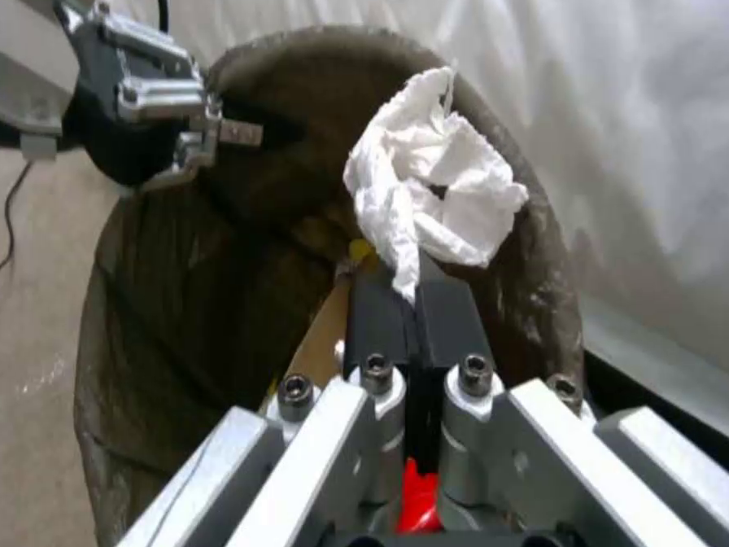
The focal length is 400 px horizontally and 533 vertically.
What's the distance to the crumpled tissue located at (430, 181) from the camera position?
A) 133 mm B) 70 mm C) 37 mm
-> A) 133 mm
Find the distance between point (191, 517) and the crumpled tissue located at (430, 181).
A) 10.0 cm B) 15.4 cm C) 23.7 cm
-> A) 10.0 cm
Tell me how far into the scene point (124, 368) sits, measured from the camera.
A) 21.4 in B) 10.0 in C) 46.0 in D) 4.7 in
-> B) 10.0 in
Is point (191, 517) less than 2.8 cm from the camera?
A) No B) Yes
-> A) No
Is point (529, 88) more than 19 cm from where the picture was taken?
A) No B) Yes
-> B) Yes
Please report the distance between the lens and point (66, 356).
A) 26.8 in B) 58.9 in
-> A) 26.8 in
